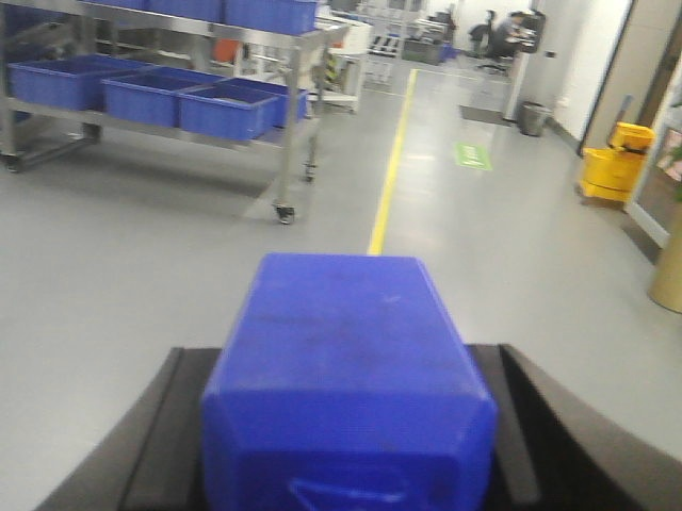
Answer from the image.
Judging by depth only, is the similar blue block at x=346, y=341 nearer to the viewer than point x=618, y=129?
Yes

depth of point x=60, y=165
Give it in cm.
Looks like 283.2 centimeters.

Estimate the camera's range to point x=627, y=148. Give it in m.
Roughly 3.066 meters from the viewpoint.

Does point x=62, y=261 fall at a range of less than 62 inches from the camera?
No

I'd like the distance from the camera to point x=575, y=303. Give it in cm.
I'd estimate 217.3 centimeters.

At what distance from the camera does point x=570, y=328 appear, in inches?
It's roughly 78.9 inches from the lens.

